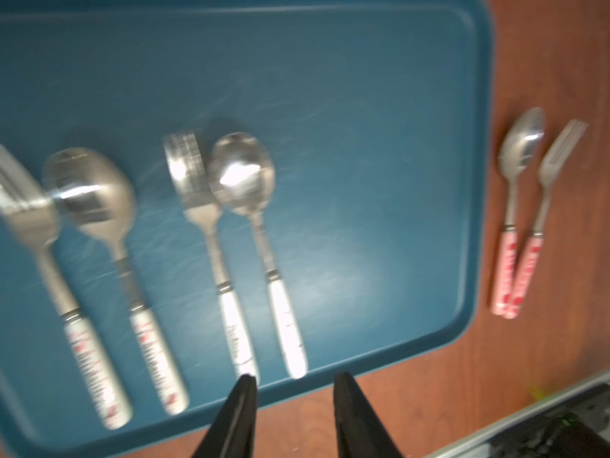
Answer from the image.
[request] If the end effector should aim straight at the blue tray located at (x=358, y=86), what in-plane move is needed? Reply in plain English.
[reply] The end effector points straight at the blue tray after shifting 0.040 m to the right and 0.091 m up.
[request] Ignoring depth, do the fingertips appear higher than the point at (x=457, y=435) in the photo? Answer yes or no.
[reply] Yes.
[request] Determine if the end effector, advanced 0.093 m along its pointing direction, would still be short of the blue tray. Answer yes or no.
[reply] yes
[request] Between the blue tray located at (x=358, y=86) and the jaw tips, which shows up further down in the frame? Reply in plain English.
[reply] The jaw tips are further down in the frame.
